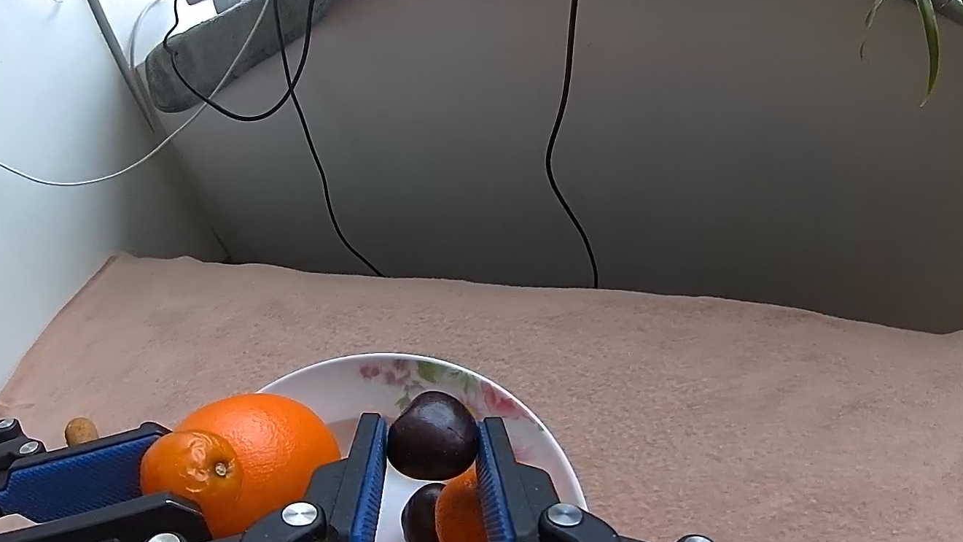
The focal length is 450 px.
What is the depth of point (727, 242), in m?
0.30
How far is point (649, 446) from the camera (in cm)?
16.5
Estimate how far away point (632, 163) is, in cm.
29.6
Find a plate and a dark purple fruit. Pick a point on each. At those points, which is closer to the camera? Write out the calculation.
Plate: pixel (348, 386), depth ≈ 19.7 cm
Dark purple fruit: pixel (433, 435), depth ≈ 11.1 cm
Comparison: 11.1 < 19.7
Answer: dark purple fruit
